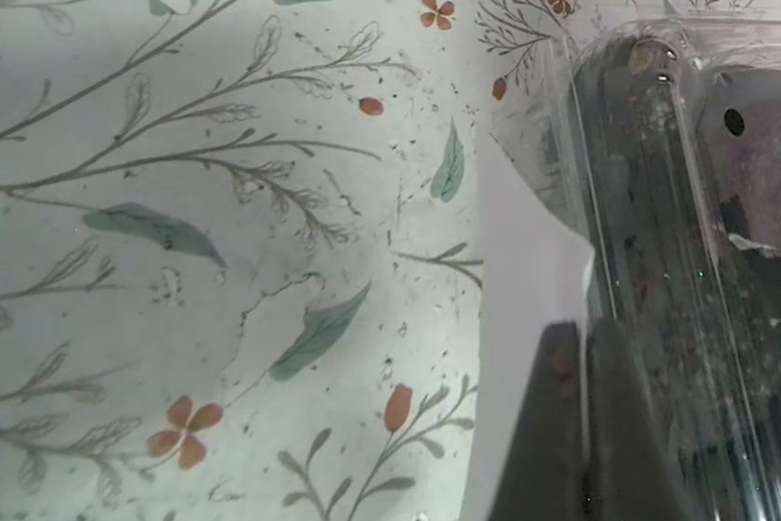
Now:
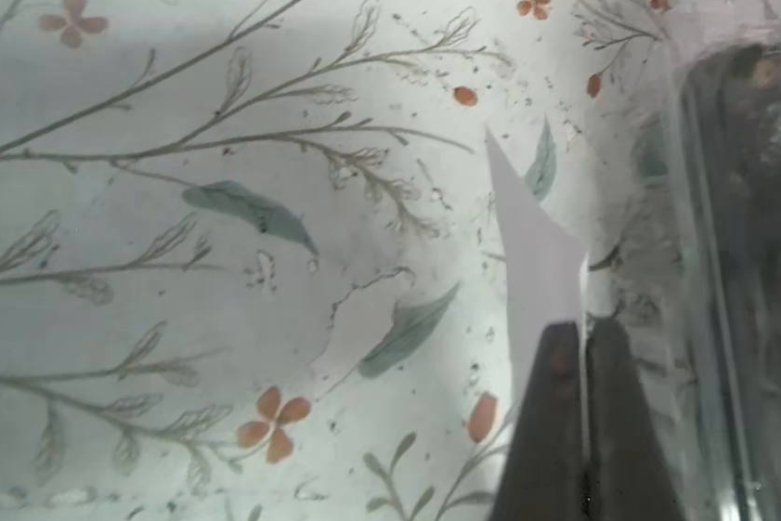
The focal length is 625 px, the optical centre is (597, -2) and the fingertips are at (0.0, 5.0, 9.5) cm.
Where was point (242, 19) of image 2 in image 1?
[140, 46]
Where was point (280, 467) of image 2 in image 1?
[193, 472]
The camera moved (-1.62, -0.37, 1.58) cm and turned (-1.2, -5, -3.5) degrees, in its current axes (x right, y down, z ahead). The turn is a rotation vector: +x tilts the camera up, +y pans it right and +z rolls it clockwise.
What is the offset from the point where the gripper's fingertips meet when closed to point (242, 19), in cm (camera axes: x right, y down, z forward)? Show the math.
Same point in image 1: (140, 46)
Lens distortion: small
Without the rotation = (140, 46) rotated by (1.2, 5, 3.5) degrees = (218, 6)
Shift in x = 218 - 242 = -24 px
Pixels from centre = 218 - 597 = -379 px
Depth = (focal length × move right - pixels from centre × move ahead) / shift = (625 × (-1.62) - (-379) × 1.58) / (-24) = (-1012.5 - (-598.82)) / (-24) = -413.68 / (-24) = 17.2 cm
Right of the camera = (x - centre x) × depth / focal length = (242 - 597) × 17.2 / 625 = -9.8 cm
Down from the camera = (y - centre y) × depth / focal length = (19 - (-2)) × 17.2 / 625 = 0.6 cm
From the fingertips = (right, down, depth) - fingertips = (-9.8, 0.6, 17.2) - (0.0, 5.0, 9.5) = (-9.8, -4.4, 7.7) cm
If I closed now, would that point be between the fingertips? no
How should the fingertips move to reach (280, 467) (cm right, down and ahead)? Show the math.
Same point in image 1: (193, 472)
Lens distortion: small
Without the rotation = (193, 472) rotated by (1.2, 5, 3.5) degrees = (246, 406)
Shift in y = 406 - 467 = -61 px
Pixels from centre = 406 - (-2) = 408 px
Depth = (focal length × move down - pixels from centre × move ahead) / shift = (625 × (-0.37) - 408 × 1.58) / (-61) = (-231.25 - 644.64) / (-61) = -875.89 / (-61) = 14.4 cm
Right of the camera ≈ -7.3 cm
Down from the camera ≈ 10.1 cm
From the fingertips = (right, down, depth) - fingertips = (-7.3, 10.1, 14.4) - (0.0, 5.0, 9.5) = (-7.3, 5.1, 4.9) cm
If I closed now, would that point be between the fingertips? no
